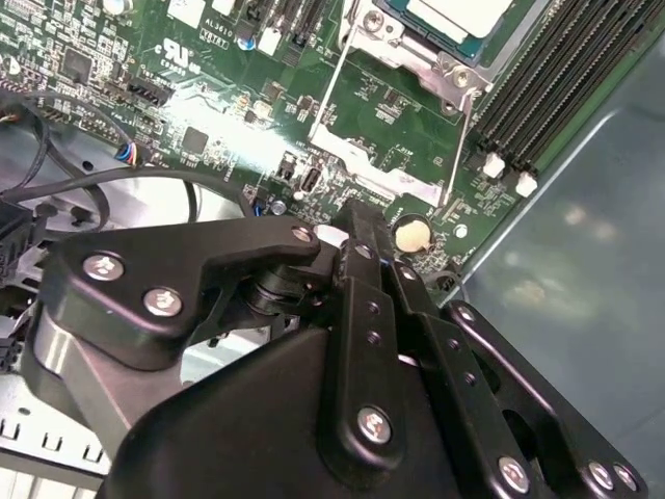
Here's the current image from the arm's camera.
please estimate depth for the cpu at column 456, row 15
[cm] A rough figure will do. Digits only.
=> 17
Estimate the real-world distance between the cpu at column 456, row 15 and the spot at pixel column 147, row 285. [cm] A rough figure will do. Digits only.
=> 17
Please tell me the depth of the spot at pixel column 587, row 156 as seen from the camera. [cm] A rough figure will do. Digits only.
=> 19
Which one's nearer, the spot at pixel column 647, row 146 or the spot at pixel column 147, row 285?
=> spot at pixel column 147, row 285
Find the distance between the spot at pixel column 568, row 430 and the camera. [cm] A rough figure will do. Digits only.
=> 9
